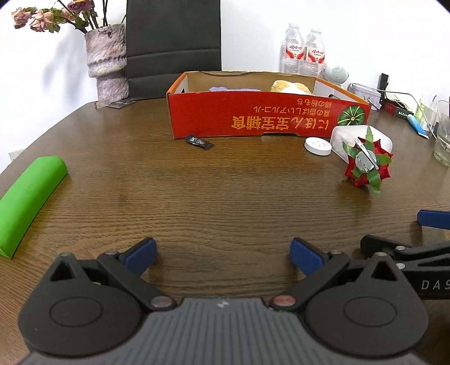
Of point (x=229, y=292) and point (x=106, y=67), point (x=106, y=67) is higher.
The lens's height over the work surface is 5.3 in.
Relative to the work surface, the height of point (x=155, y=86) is 1.2 in.
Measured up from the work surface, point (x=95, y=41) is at 7.8 in.
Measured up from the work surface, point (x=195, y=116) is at 1.4 in.
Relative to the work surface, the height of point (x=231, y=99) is 2.3 in.
